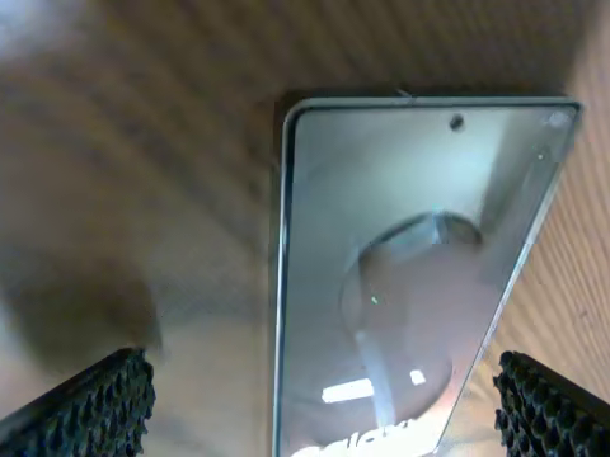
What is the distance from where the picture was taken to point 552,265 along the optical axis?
15.1 centimetres

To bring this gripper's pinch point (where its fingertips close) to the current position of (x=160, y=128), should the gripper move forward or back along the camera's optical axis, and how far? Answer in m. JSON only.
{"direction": "back", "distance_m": 0.020}

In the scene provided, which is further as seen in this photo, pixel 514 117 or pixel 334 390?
pixel 334 390

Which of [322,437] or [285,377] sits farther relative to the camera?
[322,437]

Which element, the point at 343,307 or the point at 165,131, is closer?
the point at 165,131

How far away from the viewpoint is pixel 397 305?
4.68 inches

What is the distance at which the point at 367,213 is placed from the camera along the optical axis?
9.7cm

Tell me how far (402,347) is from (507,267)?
4.2 centimetres

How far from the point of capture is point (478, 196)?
0.343 ft

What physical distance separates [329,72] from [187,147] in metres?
0.031

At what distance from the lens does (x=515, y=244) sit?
0.122m

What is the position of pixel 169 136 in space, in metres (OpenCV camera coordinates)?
(-0.024, -0.017, 0.077)

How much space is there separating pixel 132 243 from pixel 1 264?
2.2cm

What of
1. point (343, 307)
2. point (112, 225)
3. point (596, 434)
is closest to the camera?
point (596, 434)

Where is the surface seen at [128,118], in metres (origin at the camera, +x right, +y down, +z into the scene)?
(-0.030, -0.019, 0.073)

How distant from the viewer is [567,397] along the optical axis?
7.0 centimetres

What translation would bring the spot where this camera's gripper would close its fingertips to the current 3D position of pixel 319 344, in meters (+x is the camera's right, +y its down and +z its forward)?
(-0.001, -0.001, 0.023)

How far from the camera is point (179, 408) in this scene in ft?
0.391

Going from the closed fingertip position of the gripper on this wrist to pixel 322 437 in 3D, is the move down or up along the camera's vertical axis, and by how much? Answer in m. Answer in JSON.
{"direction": "down", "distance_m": 0.040}

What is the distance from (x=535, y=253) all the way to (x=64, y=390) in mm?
143

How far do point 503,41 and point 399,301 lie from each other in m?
0.072

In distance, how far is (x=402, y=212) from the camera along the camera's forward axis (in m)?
0.100

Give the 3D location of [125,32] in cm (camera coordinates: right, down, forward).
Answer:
(-2.8, -3.0, 6.6)

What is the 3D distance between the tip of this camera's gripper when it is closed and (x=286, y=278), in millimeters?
25

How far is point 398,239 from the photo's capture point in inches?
4.10

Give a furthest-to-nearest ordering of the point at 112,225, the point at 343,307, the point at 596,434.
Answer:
the point at 343,307, the point at 112,225, the point at 596,434

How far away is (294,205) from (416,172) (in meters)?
0.029
